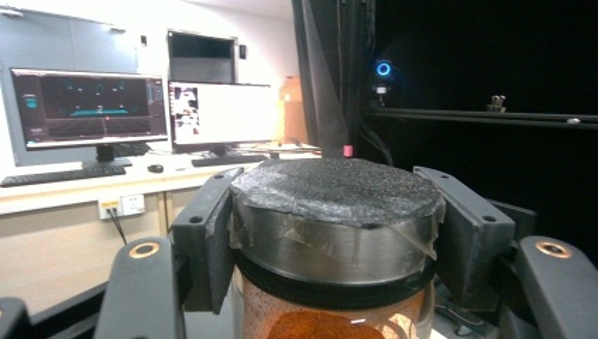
The distance of point (43,286) from the dark-lidded spice jar seen at (332,233) is about 1.587 meters.
The distance of point (553,30) from point (292,322) is about 1.197 meters.
The distance of point (30,136) from point (316,271) is about 1.834 meters.
The distance of point (453,262) from point (282,281) is about 0.046 meters.
The dark-lidded spice jar seen at (332,233) has a depth from the camera of 0.067 meters.
